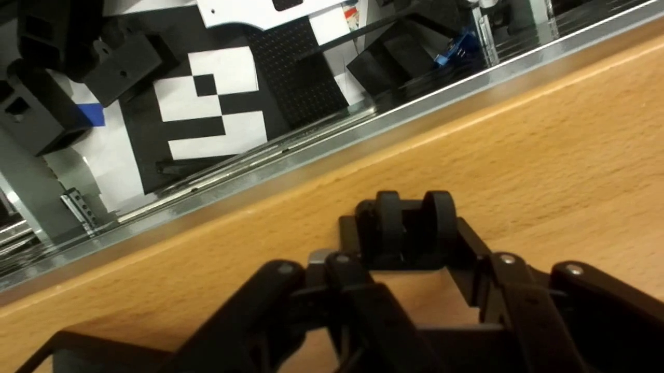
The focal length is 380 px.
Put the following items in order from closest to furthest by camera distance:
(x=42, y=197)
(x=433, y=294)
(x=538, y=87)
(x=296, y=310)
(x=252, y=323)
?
(x=252, y=323)
(x=296, y=310)
(x=538, y=87)
(x=433, y=294)
(x=42, y=197)

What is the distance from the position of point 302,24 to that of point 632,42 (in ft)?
0.87

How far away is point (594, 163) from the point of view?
0.16 m

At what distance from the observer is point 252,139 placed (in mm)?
391

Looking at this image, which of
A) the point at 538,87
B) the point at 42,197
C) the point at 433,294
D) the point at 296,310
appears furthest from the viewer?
the point at 42,197

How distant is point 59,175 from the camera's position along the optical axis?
16.20 inches

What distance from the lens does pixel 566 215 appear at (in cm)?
16.9

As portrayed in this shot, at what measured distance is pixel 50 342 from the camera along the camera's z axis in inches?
7.34

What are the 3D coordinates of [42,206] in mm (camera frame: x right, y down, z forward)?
(-292, 18, 382)

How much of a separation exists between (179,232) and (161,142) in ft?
0.82

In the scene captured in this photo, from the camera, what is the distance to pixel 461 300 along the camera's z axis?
0.594 feet

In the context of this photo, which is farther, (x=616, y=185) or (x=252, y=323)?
(x=616, y=185)

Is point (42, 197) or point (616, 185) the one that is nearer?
point (616, 185)

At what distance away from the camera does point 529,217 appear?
0.17m

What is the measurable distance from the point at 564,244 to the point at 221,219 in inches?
6.14

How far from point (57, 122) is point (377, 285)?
374 mm

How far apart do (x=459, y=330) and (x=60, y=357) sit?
0.19 metres

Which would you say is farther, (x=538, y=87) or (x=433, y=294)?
(x=433, y=294)

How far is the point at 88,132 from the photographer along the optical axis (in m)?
0.40

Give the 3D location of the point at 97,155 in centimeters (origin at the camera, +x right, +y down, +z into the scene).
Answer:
(-25.0, -3.6, 40.3)

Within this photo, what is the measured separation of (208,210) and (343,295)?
0.11 m

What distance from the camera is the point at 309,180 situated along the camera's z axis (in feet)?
0.56

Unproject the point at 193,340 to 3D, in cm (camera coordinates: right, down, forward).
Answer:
(-3.3, 3.5, 8.9)
